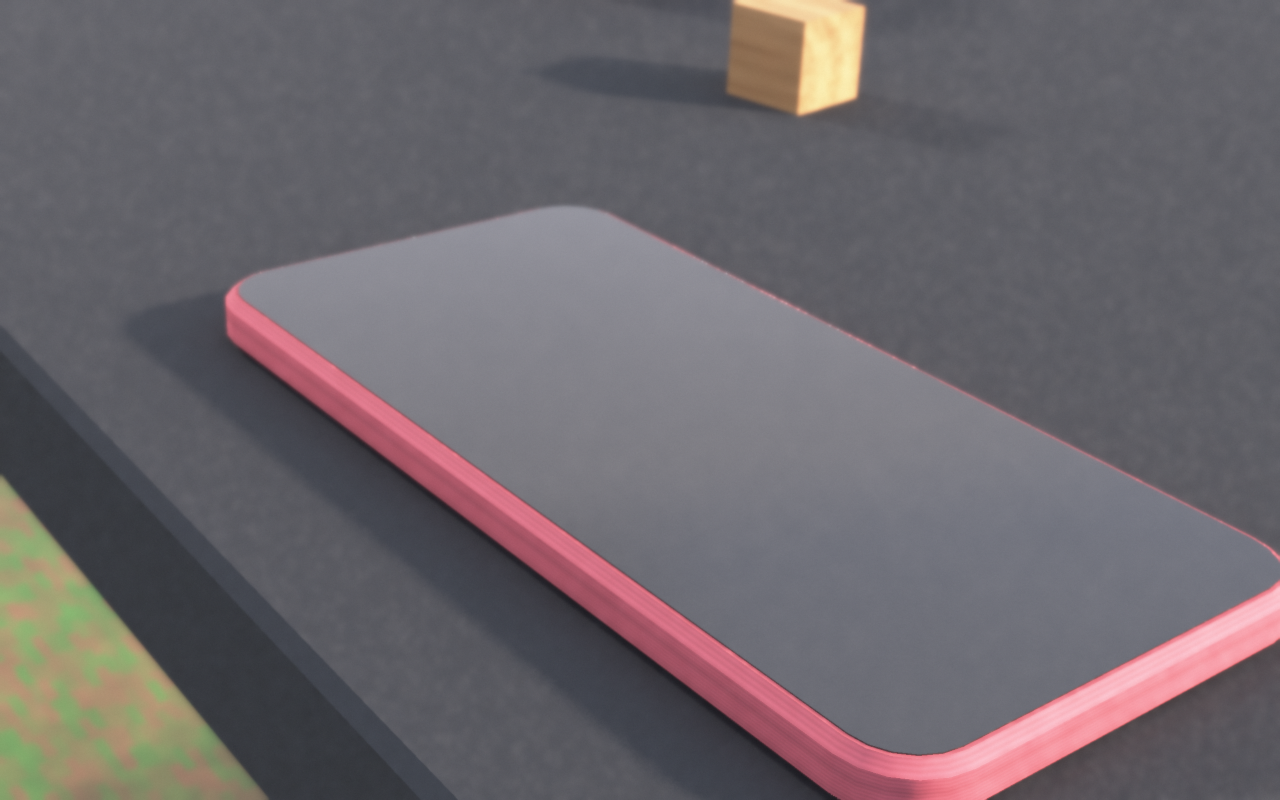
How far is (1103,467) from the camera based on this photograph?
24.5 cm

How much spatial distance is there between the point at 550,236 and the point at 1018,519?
110mm

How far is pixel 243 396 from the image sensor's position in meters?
0.271

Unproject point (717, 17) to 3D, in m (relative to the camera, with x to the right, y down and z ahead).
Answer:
(0.020, -0.099, 0.476)

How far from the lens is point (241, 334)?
28.1cm

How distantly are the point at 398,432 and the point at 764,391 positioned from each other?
0.171 feet

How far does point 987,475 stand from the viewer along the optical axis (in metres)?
0.242

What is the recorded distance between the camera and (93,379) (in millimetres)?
273

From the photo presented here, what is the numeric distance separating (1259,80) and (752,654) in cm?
29.9

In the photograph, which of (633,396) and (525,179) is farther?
(525,179)

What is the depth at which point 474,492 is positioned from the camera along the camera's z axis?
235 mm

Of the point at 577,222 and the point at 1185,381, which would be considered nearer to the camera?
the point at 1185,381

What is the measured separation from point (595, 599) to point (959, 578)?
43 millimetres

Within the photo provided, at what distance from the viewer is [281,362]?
0.891ft

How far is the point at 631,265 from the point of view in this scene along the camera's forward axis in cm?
30.1

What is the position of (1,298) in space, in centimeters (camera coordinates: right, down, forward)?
(-10.3, -1.6, 29.8)

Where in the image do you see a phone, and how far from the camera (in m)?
(769, 499), 0.233 m

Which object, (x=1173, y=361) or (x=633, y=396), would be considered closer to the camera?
(x=633, y=396)
